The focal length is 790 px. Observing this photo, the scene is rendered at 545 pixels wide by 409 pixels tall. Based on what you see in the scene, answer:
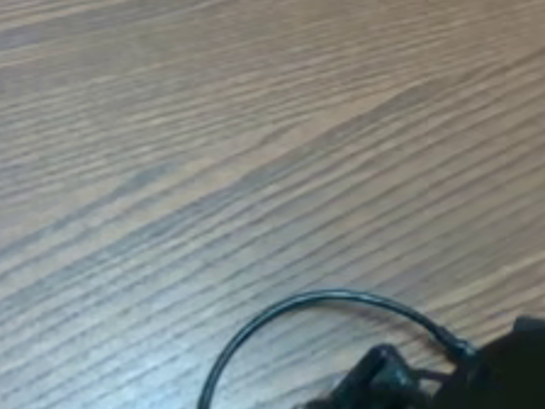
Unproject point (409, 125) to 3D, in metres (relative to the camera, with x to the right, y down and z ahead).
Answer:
(0.080, -0.045, 0.454)

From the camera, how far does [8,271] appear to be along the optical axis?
375 mm

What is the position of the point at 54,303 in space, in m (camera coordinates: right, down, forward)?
(-0.094, 0.045, 0.373)

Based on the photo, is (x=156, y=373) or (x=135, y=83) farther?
(x=135, y=83)

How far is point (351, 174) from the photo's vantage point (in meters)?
0.431

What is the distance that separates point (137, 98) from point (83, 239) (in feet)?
0.269

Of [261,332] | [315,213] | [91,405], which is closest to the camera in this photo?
[91,405]

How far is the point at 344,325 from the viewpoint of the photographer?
39.2 cm

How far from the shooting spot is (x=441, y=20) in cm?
49.5

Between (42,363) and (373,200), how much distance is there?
181 mm

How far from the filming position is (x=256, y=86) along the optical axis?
446mm

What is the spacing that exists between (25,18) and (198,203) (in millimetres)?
128

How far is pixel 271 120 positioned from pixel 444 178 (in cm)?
10.0

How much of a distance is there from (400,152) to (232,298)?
130 mm

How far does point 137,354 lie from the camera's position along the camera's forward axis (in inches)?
14.49

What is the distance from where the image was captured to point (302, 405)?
1.214 feet

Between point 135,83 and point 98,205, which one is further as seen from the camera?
point 135,83

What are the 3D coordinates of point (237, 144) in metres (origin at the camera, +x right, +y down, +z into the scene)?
(-0.016, -0.030, 0.427)

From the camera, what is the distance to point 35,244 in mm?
383

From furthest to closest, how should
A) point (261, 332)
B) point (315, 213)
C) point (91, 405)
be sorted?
point (315, 213) → point (261, 332) → point (91, 405)

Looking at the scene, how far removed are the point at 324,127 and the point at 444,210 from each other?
0.079 metres

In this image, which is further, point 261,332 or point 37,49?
point 37,49

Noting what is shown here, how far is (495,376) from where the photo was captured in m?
0.190
